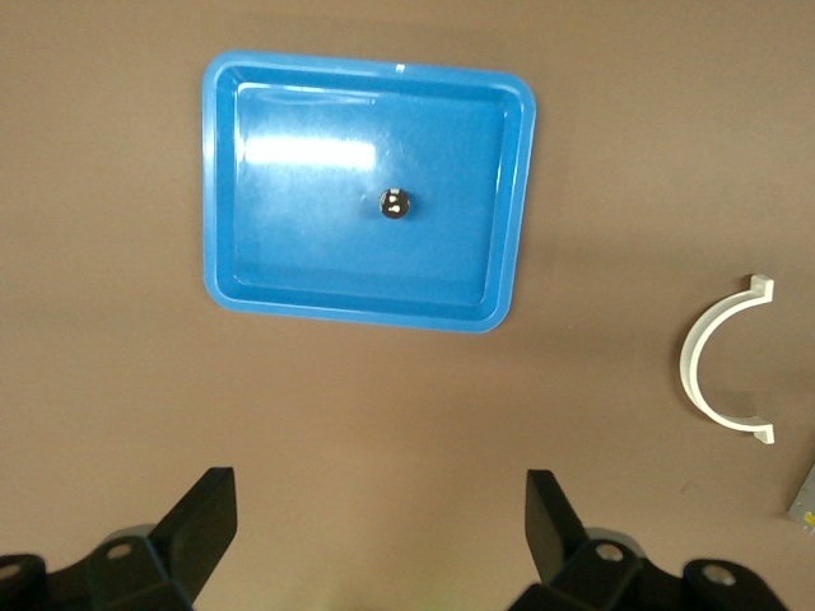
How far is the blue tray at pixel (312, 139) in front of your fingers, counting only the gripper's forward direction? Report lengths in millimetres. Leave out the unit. 377
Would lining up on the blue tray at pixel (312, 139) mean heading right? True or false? False.
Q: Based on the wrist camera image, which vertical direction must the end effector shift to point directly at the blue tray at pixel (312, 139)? up
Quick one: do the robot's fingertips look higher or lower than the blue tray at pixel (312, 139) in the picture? Lower.
